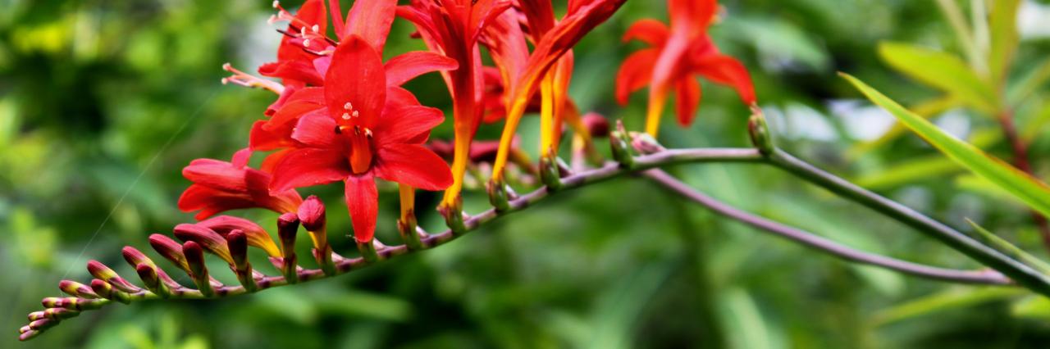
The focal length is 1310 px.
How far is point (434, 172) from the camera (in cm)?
37.8
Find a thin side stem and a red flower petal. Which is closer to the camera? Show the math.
Thin side stem: at (825, 242), depth ≈ 44.9 cm
Red flower petal: at (355, 83), depth ≈ 37.7 cm
Depths: 37.7 < 44.9
Closer to the camera: red flower petal
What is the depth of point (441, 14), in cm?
39.3
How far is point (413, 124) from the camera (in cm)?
38.4
